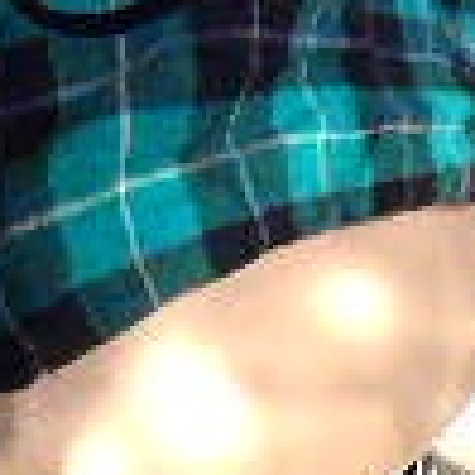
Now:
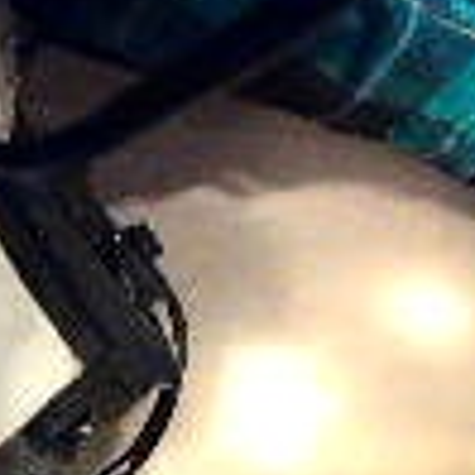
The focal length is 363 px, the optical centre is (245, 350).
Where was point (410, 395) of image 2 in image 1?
[294, 312]
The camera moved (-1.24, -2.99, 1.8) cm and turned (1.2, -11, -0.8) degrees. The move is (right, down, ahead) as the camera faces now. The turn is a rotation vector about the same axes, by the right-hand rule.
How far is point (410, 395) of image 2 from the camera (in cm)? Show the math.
Same point in image 1: (294, 312)
Lens distortion: too large to triangulate
Depth by eye ≈ 13.1 cm
